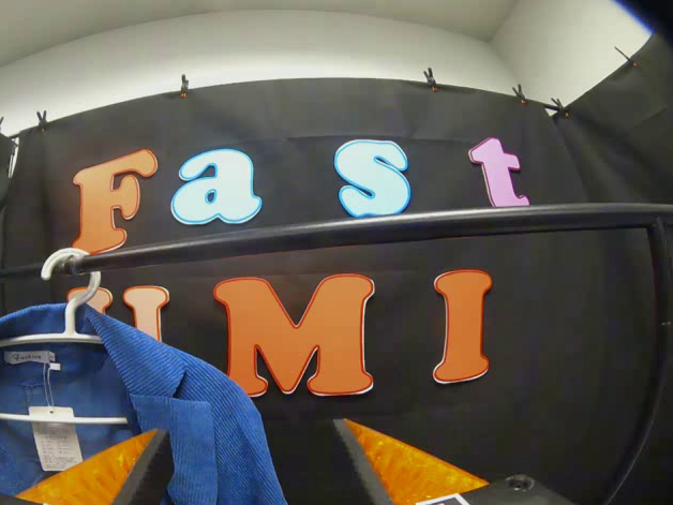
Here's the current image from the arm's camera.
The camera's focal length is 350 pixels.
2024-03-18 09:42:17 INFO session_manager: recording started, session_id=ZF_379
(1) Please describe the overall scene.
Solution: A blue garment with tags hangs from a white hanger on a black rail at the left. Behind it, a dark backdrop held up by small clips displays large orange, light blue and pink letters, with a pale wall visible above. Two orange gripper fingers with dark edges extend into view from the bottom.
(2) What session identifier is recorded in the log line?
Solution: The recorded session identifier is ZF_379.
(3) Find the depth of pixel [438, 424]. Roughly is fine. Tell me briefly.
Solution: The photo places pixel [438, 424] at a depth of 30 in.
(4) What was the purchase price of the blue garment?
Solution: The purchase price cannot be determined from the photo.
(5) Compute the depth of pixel [295, 205] in camera coordinates. Roughly is fine. Tell me briefly.
Solution: The distance from the camera to pixel [295, 205] is 33 in.
(6) Is the jacket near [204, 449] in front of pixel [251, 50], as seen from the camera? Return a boolean.
Solution: True
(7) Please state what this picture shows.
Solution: The picture shows a blue garment on a white hanger suspended from a black rail, in front of a dark backdrop decorated with colorful letters.
